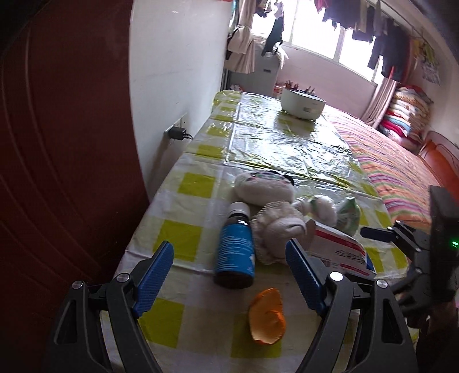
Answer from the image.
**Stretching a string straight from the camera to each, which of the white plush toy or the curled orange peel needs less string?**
the curled orange peel

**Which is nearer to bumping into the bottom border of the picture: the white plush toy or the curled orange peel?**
the curled orange peel

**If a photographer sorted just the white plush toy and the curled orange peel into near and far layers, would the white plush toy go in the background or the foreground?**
the background

